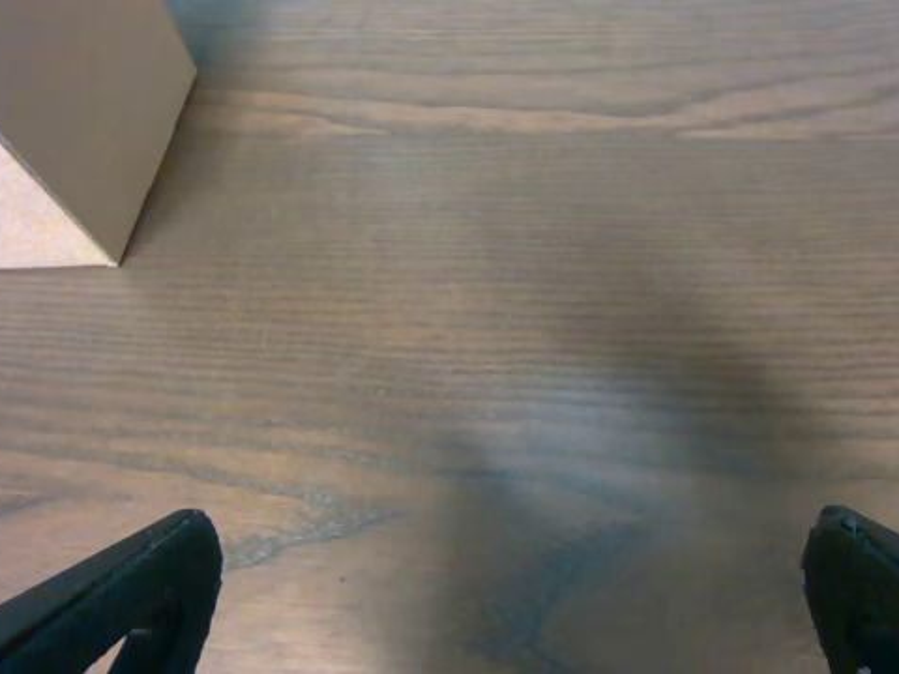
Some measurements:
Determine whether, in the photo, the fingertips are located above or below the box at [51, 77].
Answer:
The fingertips appear below the box at [51, 77] in the photo.
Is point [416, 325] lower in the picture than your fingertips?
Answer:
No.
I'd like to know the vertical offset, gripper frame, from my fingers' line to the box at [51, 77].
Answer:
Looks like 6.5 cm up.
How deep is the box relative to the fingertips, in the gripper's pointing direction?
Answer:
The box: 15.8 cm.
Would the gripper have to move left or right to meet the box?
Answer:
From what I can see, left.
